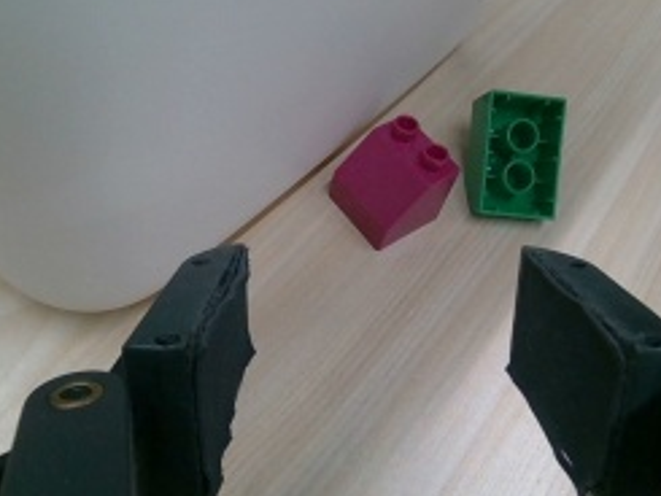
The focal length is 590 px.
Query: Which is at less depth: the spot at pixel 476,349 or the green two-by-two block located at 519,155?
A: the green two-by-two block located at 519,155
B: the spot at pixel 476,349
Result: B
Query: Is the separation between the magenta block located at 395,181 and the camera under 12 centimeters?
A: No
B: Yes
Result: A
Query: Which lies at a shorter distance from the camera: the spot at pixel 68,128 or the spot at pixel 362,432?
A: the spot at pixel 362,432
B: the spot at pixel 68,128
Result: B
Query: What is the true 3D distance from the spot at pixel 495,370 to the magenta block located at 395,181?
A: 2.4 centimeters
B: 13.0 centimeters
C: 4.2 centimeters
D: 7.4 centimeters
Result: D
